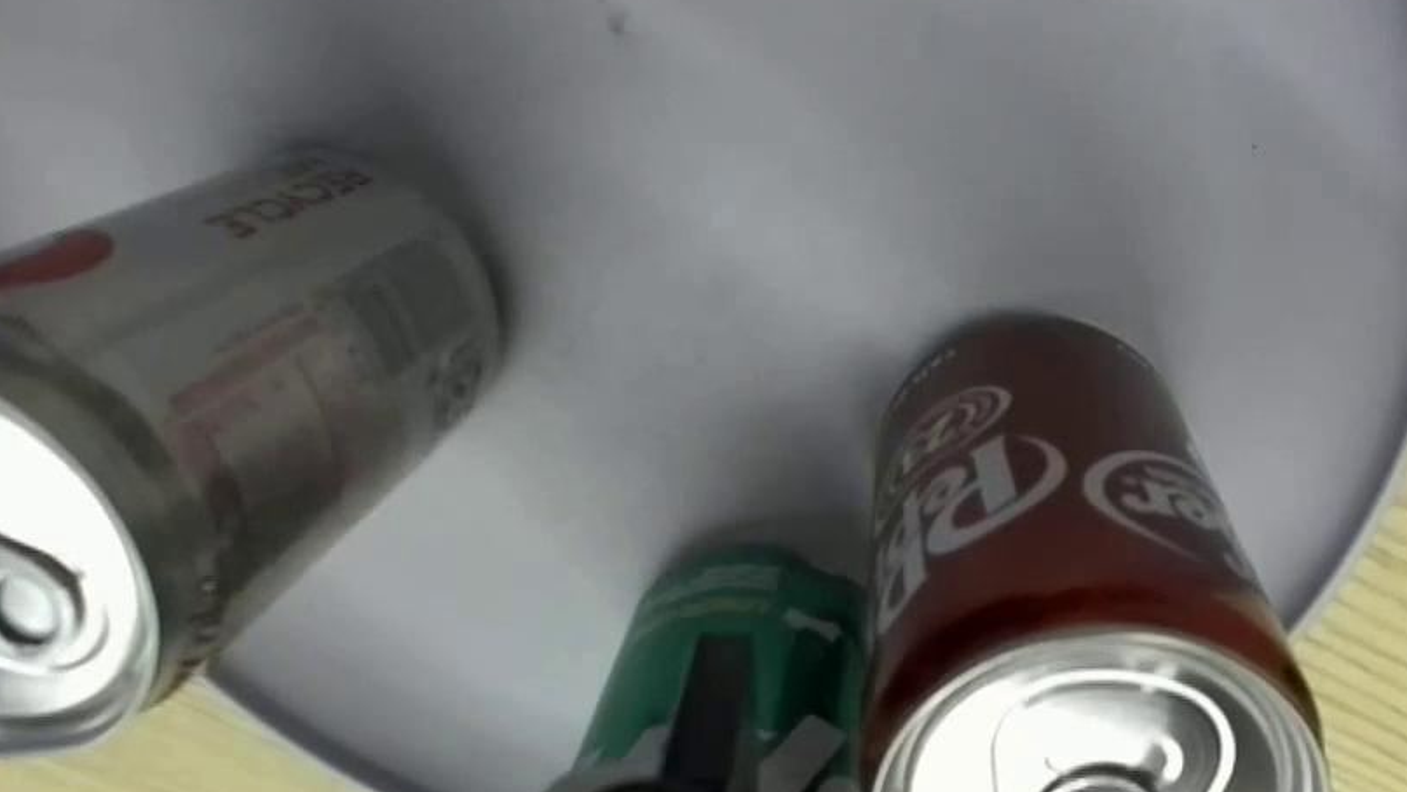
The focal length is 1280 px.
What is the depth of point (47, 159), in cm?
22.4
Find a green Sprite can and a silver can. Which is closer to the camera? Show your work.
Green Sprite can: at (761, 607), depth ~ 22.9 cm
Silver can: at (290, 339), depth ~ 17.1 cm
Depths: 17.1 < 22.9
Closer: silver can
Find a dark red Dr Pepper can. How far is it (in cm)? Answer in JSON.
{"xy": [978, 496], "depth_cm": 17.4}
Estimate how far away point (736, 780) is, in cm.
13.4
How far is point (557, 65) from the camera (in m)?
0.215
